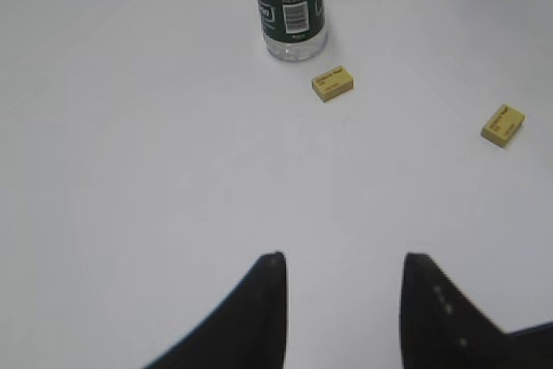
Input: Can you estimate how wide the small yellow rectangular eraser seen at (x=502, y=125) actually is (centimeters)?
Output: Close to 2.1 cm.
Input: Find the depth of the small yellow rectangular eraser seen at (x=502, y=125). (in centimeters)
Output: It's roughly 41.1 cm from the lens.
